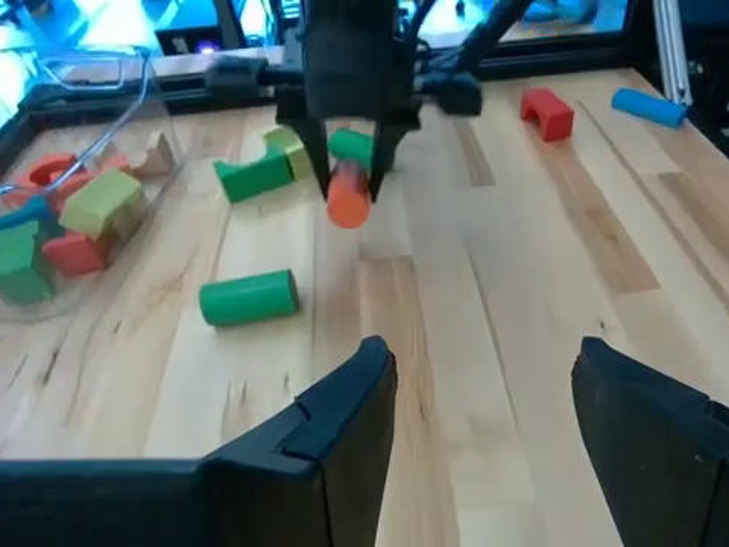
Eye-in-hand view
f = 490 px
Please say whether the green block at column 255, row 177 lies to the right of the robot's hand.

No.

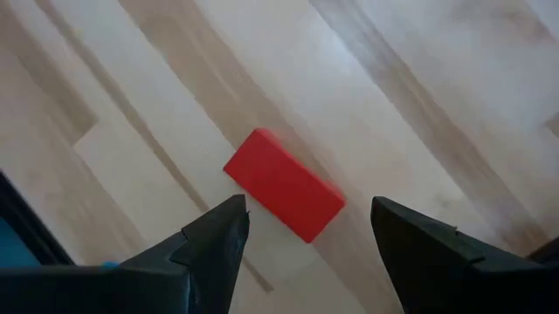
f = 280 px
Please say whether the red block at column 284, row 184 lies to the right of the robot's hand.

No.

